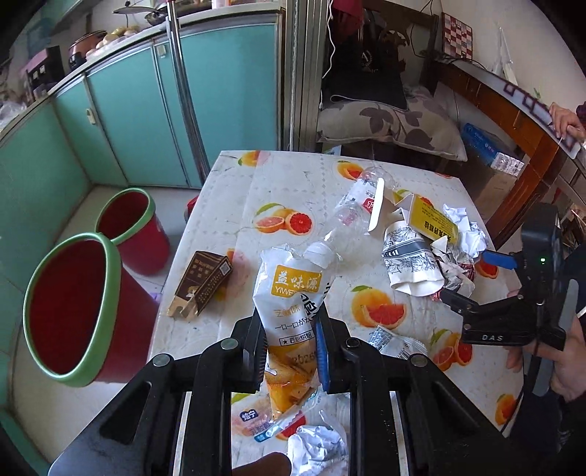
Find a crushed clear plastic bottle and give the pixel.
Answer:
(351,216)

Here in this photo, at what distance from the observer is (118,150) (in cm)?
79.5

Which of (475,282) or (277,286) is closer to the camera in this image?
(277,286)

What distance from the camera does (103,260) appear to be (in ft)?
0.994

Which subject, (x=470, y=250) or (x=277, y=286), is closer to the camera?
(x=277, y=286)

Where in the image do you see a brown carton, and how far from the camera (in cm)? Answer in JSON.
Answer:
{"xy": [201, 286], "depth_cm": 22.8}

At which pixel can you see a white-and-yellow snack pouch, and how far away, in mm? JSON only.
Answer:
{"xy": [289, 304], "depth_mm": 90}

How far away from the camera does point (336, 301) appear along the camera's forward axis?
251 mm

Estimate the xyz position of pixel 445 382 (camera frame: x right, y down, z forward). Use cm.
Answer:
(5.1, 4.6, 4.9)

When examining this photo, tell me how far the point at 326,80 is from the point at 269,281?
0.758 metres

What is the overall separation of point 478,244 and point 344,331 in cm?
30.0

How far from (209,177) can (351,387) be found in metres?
0.387

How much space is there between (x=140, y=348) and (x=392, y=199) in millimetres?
418

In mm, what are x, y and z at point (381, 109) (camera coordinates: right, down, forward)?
(273, -389, 544)

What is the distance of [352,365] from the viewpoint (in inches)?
2.76

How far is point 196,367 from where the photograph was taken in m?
0.069

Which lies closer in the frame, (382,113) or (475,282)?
(475,282)

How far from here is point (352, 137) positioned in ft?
1.950

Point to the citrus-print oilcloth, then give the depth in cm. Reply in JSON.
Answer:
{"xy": [293, 182], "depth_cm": 36.3}

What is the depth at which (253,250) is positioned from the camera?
28.8cm

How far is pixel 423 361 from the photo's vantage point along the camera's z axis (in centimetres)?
6.2
